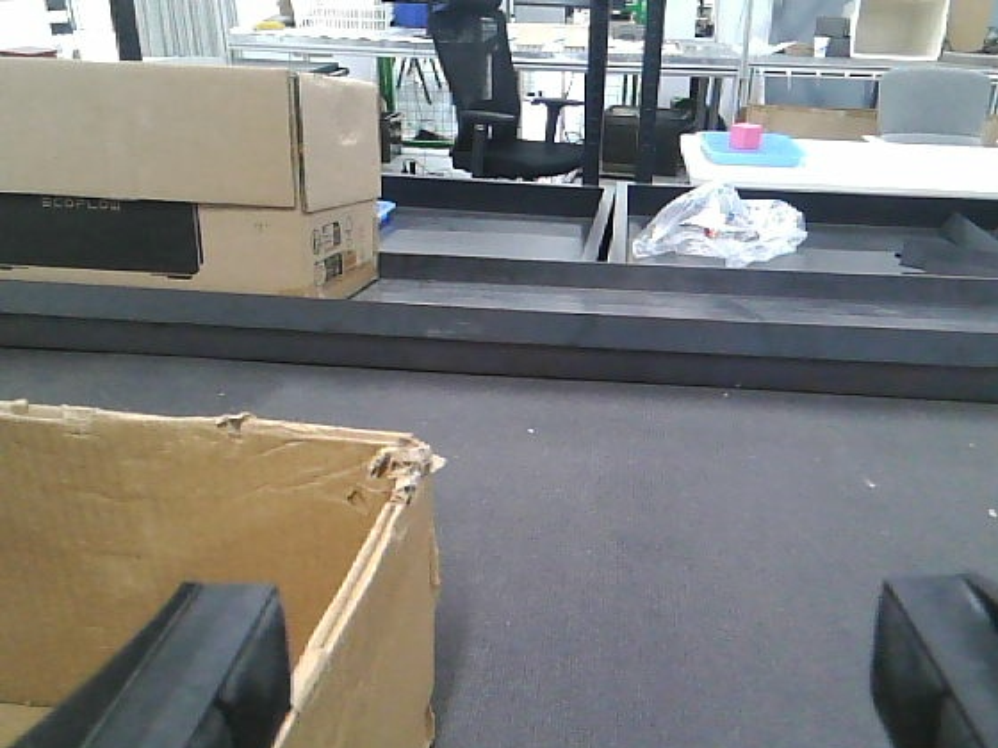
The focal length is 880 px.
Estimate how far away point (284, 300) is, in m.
0.922
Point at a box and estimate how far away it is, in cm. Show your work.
Pixel: (152, 177)
Edges: (183, 287), (192, 66)
Span in pixels = sqrt((192 - 183)**2 + (287 - 66)**2) = 221 px
True span ~ 22.9 cm
Distance = focal length * true span / span in pixels = 880 * 22.9 / 221 = 91.2 cm
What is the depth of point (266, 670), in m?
0.096
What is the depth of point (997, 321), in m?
1.176
